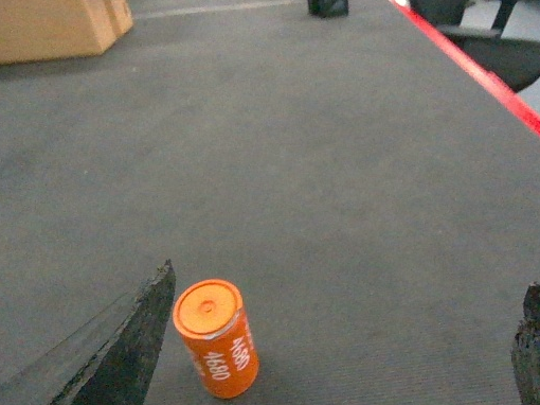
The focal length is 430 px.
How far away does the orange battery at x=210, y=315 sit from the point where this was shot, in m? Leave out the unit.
0.273
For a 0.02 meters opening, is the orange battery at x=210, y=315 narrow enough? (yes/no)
No.
